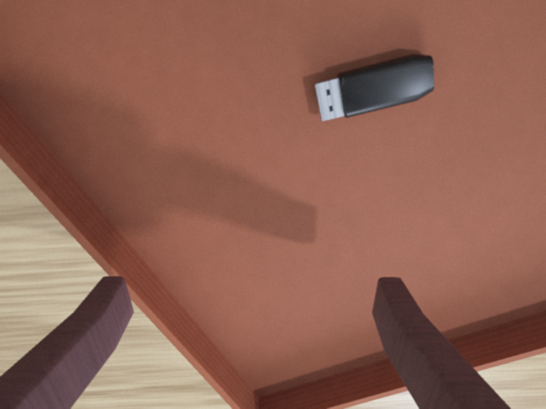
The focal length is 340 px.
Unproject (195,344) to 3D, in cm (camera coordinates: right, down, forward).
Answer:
(-4.2, 7.6, 18.2)

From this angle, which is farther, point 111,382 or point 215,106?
point 111,382

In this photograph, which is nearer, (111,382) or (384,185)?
(384,185)

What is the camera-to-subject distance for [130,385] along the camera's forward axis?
223 millimetres

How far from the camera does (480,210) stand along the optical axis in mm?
155

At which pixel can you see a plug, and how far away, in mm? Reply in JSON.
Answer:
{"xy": [376, 87], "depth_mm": 123}

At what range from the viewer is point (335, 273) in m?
0.17

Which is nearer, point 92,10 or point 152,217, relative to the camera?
point 92,10

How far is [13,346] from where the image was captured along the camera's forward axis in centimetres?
20.6

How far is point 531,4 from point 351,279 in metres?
0.13

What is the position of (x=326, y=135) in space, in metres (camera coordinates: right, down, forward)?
(0.022, -0.029, 0.140)

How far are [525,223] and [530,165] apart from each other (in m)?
0.03

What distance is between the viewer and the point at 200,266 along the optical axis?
0.17m

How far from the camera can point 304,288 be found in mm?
178

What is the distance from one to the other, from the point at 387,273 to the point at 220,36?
13.4 centimetres

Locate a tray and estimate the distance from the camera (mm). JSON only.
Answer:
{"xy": [284, 192], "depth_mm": 152}

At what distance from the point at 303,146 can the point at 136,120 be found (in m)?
0.07

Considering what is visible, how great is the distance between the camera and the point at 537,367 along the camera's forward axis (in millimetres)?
211

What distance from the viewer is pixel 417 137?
14.0cm
